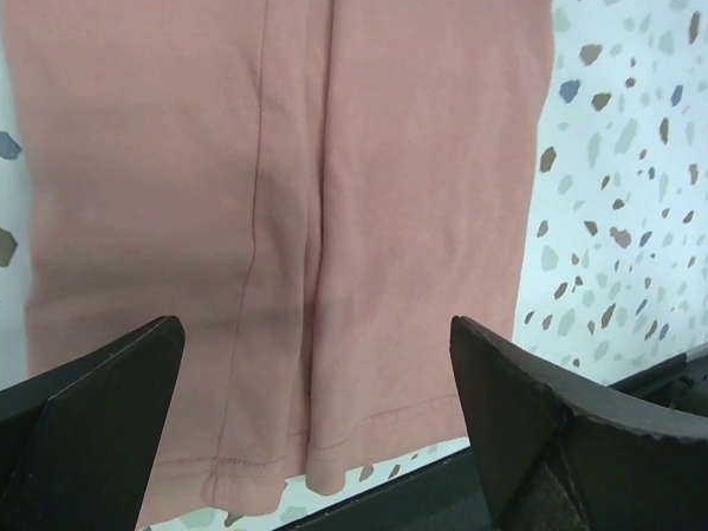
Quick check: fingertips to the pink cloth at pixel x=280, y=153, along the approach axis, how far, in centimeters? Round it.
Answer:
About 7 cm, forward only.
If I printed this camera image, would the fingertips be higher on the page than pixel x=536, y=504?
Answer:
Yes.
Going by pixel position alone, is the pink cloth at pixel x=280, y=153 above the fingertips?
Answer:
Yes.
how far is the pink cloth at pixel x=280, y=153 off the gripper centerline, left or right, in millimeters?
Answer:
Approximately 15 mm left.
